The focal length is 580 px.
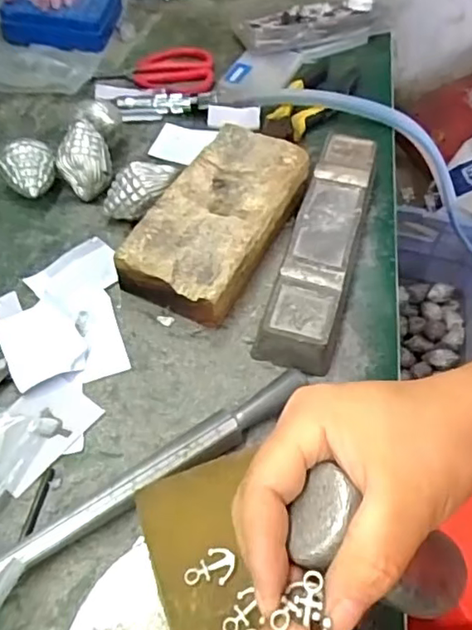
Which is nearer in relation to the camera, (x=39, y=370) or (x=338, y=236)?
(x=39, y=370)

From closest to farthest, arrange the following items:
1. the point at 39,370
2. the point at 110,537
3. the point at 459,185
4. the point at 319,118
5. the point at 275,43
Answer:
the point at 110,537 < the point at 39,370 < the point at 319,118 < the point at 275,43 < the point at 459,185

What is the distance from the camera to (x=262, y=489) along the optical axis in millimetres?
209

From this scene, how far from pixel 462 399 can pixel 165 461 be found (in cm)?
18.8

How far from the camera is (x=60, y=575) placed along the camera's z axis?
0.33 metres

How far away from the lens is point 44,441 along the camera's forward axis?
37.5cm

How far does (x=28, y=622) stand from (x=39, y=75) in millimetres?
541

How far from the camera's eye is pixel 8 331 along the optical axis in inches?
16.70

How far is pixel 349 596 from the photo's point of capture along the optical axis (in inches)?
7.69

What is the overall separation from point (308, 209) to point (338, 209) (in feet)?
0.08

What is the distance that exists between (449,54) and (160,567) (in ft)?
5.43

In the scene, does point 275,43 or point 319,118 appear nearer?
point 319,118

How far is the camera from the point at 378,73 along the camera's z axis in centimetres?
65.1

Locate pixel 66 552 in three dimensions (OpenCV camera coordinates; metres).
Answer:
(-0.097, 0.136, 0.333)

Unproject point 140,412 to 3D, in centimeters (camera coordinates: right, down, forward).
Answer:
(-6.5, 6.6, 39.4)

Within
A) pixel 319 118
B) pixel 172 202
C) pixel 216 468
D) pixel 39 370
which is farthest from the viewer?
pixel 319 118

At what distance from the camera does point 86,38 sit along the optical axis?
673mm

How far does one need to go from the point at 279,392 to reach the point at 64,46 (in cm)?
52.6

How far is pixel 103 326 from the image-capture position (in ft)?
1.43

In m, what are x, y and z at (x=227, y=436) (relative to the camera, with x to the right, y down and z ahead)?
(-0.005, 0.076, 0.361)

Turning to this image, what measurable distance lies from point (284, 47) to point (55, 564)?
1.889 ft

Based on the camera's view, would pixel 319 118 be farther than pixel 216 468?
Yes

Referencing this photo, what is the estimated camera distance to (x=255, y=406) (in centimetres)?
37.4
